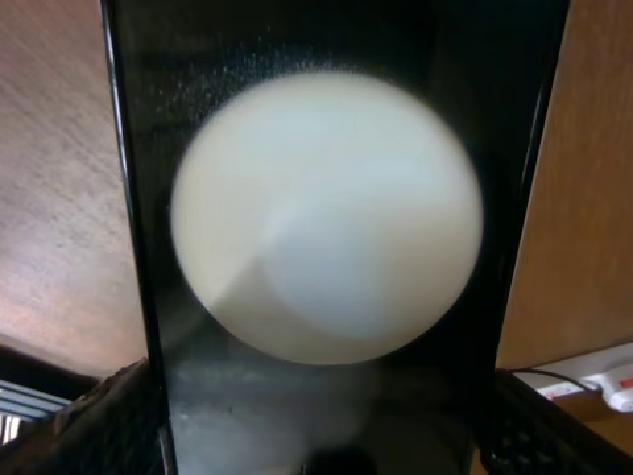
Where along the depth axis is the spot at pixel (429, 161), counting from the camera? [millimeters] ~67mm.
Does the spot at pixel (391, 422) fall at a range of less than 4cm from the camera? No.
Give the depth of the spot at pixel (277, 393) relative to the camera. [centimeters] ~8.6cm.
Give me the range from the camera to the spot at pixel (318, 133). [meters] ~0.066m.
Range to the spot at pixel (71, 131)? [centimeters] ~18.5cm.
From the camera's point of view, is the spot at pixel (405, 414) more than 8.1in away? No.
